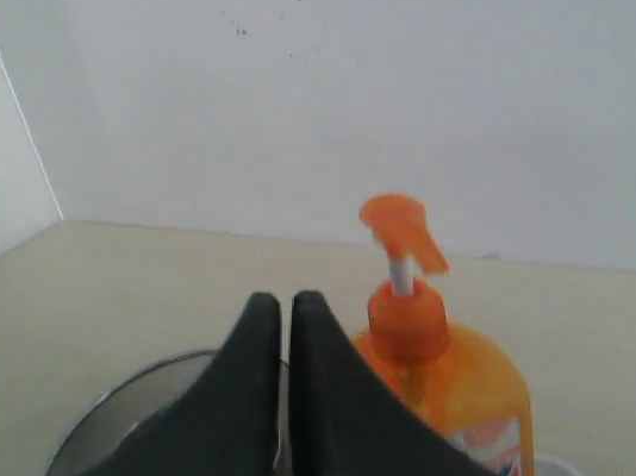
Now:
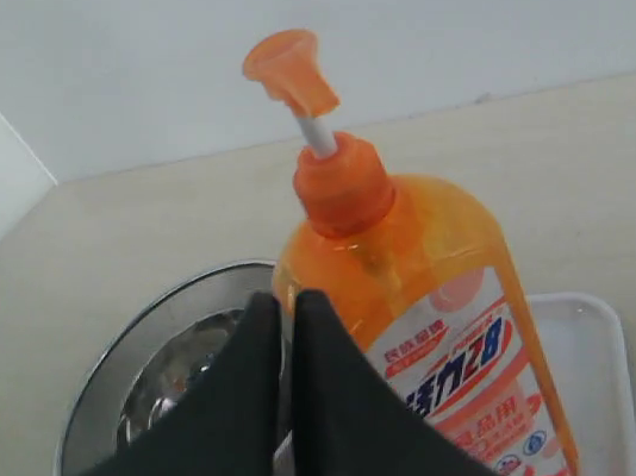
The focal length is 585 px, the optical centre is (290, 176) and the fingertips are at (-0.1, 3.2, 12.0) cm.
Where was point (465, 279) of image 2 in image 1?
[493, 425]
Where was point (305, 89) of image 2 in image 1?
[420, 251]
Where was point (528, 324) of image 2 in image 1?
out of view
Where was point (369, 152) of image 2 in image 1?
[439, 304]
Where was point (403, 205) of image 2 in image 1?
[453, 353]
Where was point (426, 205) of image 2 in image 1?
[473, 358]
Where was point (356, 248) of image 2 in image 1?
[406, 377]
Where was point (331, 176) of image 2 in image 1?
[403, 313]
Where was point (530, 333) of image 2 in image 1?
out of view
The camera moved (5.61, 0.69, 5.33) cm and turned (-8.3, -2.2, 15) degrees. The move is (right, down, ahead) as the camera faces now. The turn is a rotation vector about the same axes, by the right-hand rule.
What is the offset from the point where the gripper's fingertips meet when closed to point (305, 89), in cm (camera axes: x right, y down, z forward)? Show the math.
In image 1: (420, 251)
Lens distortion: small
Corrected for the turn = (420, 251) rotated by (8.3, 2.2, -15) degrees = (447, 128)
Parallax in x = 447 - 305 = 142 px
Pixels from centre = 447 - 290 = 157 px
Depth = (focal length * move right - pixels from centre * move ahead) / parallax = (585 * 5.61 - 157 * 5.33) / 142 = (3281.85 - 836.81) / 142 = 2445.04 / 142 = 17.2 cm
Right of the camera = (x - centre x) * depth / focal length = (305 - 290) * 17.2 / 585 = 0.4 cm
Down from the camera = (y - centre y) * depth / focal length = (89 - 176) * 17.2 / 585 = -2.6 cm
From the fingertips = (right, down, depth) - fingertips = (0.4, -2.6, 17.2) - (-0.1, 3.2, 12.0) = (0.5, -5.8, 5.2) cm
Is that point where the fingertips would close? no
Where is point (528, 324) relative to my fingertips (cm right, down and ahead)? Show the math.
In image 1: out of view, so can't triangulate
Depth: about 25.5 cm
Right of the camera = (x - centre x) * depth / focal length = (528 - 290) * 25.5 / 585 = 10.4 cm
Down from the camera = (y - centre y) * depth / focal length = (324 - 176) * 25.5 / 585 = 6.5 cm
From the fingertips = (right, down, depth) - fingertips = (10.4, 6.5, 25.5) - (-0.1, 3.2, 12.0) = (10.5, 3.3, 13.5) cm
Is that point where the fingertips would close? no
